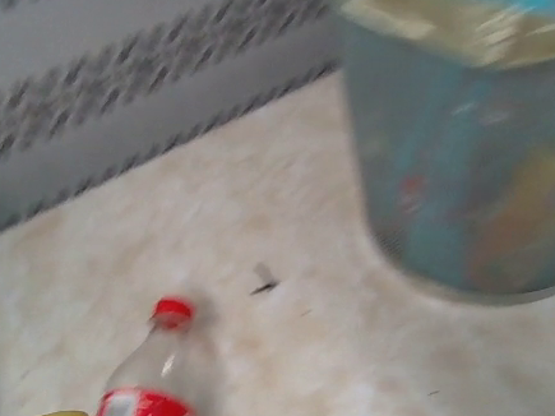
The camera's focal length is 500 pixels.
Is it more than 100 cm from the camera to point (109, 161)? Reply YES or NO.
Answer: NO
Which of point (237, 203) or point (161, 361) is the shorter distance from the camera?
Answer: Point (161, 361)
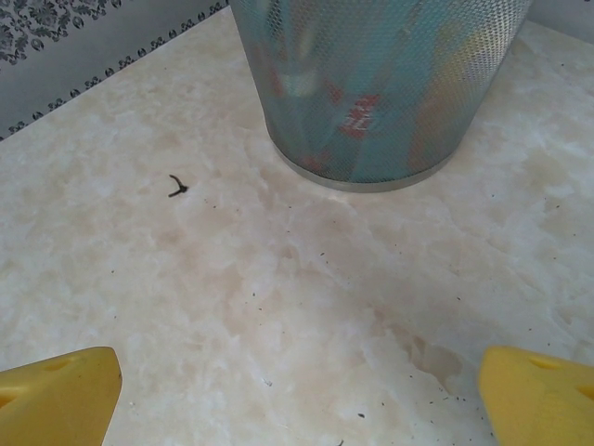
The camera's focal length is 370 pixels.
Is it more than 10 cm from the camera to point (227, 316)? Reply YES or NO.
Answer: YES
Which of point (223, 405) or point (109, 31) is the shorter distance from the camera?
Answer: Point (223, 405)
